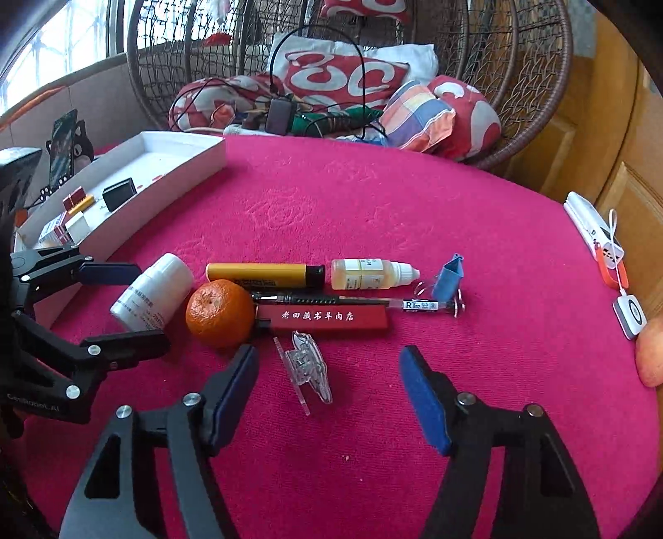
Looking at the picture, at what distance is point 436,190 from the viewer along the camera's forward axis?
10.58 inches

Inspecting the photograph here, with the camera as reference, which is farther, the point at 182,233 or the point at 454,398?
the point at 182,233

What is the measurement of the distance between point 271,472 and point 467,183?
14.50 inches

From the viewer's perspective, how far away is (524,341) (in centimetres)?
14.7

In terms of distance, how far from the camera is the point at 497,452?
100 mm

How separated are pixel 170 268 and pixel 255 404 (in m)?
0.099

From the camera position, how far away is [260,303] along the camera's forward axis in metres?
0.153

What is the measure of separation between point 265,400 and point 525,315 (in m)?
0.202

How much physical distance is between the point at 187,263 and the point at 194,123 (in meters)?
0.385

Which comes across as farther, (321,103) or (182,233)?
(321,103)

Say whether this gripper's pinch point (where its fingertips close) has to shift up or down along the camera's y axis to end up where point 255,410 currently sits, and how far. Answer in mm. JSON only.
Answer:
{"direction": "down", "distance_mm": 33}

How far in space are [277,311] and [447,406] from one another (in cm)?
10.6

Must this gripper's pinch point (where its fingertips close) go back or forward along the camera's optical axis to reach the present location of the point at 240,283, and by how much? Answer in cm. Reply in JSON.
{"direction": "forward", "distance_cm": 2.7}

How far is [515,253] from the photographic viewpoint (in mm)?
208

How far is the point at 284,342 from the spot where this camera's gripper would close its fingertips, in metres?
0.031

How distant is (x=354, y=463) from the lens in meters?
0.104

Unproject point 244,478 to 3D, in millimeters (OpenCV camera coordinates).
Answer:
(-42, 100, 95)

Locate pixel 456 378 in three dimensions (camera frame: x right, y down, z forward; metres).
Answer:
(0.078, 0.059, 0.133)

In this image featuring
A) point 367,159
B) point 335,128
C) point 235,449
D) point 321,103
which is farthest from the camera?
point 321,103

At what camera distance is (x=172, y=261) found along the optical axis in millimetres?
145

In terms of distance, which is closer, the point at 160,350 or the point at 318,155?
the point at 160,350

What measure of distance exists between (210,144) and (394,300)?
0.973 feet

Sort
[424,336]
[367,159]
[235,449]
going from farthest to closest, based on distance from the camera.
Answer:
[367,159]
[424,336]
[235,449]

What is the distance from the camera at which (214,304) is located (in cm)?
12.8

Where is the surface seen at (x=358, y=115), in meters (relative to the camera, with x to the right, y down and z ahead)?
(0.071, -0.396, 0.520)

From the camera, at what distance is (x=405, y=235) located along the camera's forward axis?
214 millimetres

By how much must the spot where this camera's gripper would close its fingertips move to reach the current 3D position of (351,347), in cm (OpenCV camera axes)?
(1.2, 0.3, 1.7)
